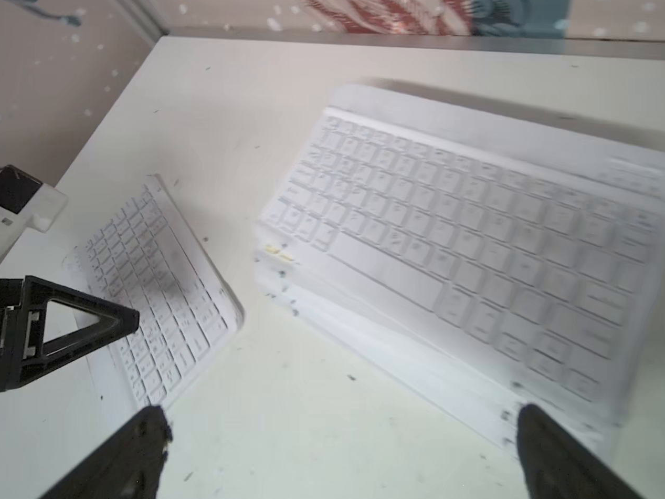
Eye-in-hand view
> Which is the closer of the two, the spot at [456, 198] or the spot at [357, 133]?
the spot at [456, 198]
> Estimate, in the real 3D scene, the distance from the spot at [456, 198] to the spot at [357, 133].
9.7 cm
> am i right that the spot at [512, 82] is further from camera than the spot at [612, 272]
yes
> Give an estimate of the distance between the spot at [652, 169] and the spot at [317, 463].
26.7 cm
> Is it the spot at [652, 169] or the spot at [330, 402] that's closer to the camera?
the spot at [652, 169]
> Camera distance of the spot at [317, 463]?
25.5 cm
